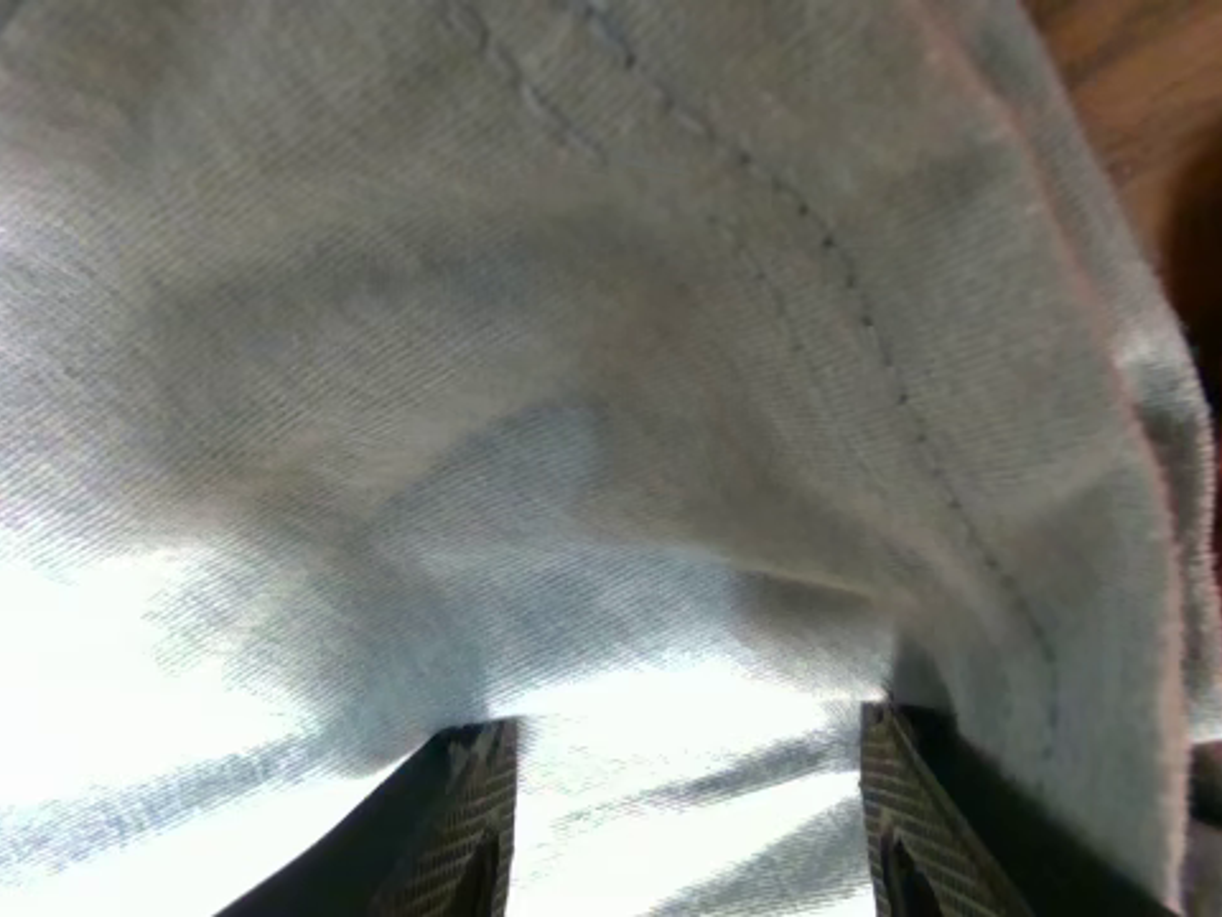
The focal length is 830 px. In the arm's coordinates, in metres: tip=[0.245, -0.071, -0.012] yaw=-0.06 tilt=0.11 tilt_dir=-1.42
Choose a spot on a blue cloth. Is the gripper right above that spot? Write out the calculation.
Blue cloth: at (512, 332)
Where the gripper would land: (680, 758)
Gap right in the image ~ -0.014 m
Gap up in the image ~ 0.051 m
Image right, in the arm's axes = (cos(yaw), sin(yaw)) = (cos(-0.06), sin(-0.06)) = (0.998, -0.060)
Image up, in the arm's axes = (-sin(yaw), cos(yaw)) = (0.060, 0.998)
Move = gap right * image right + gap up * image up = -0.014 * (0.998, -0.060) + 0.051 * (0.060, 0.998) = (-0.011, 0.052) m
Target = tip + move = (0.245, -0.071) + (-0.011, 0.052) = (0.234, -0.019) m
Distance to move = sqrt((-0.011)**2 + 0.052**2) = 0.053 m
Lined up (within 0.02 m)? 0.053 >= 0.02, so no
